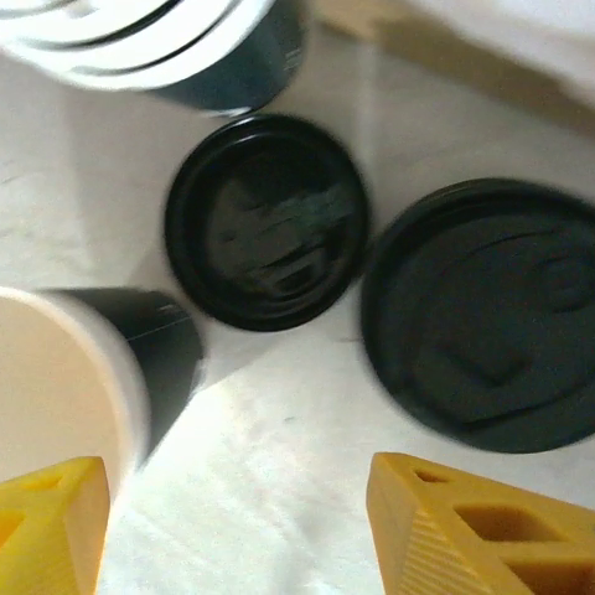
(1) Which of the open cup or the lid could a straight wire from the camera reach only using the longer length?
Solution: the lid
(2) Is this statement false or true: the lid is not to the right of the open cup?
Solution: false
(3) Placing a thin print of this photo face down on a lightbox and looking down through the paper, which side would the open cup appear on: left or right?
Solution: right
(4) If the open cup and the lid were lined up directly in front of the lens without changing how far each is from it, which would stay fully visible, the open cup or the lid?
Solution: the open cup
